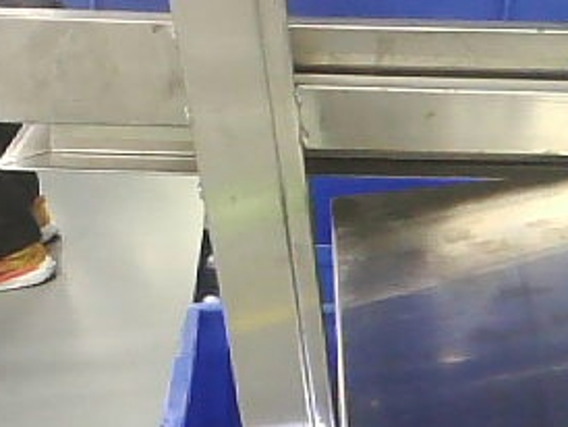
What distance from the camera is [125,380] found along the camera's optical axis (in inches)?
82.21

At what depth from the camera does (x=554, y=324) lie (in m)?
0.468

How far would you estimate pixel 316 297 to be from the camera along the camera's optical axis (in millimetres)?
643

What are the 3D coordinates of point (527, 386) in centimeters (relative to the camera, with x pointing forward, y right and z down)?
(42.2, 10.2, 7.2)

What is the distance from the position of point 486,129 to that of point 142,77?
0.712 feet

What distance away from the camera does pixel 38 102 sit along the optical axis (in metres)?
0.657

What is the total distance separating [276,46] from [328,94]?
4.4 centimetres

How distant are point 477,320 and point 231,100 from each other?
0.694 feet

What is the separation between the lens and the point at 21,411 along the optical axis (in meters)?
2.037

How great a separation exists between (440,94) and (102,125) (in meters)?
0.219

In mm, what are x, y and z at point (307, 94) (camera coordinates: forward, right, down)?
(614, 14, -71)

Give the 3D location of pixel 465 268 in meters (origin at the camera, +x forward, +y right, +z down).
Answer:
(0.530, 0.095, 0.029)

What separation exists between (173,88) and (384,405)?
0.979 ft

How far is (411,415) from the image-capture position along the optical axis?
1.354ft

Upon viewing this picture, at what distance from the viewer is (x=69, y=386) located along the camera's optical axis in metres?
2.098

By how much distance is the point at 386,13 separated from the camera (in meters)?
0.733

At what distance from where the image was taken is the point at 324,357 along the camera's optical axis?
668mm

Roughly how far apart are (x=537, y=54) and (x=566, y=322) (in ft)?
0.783
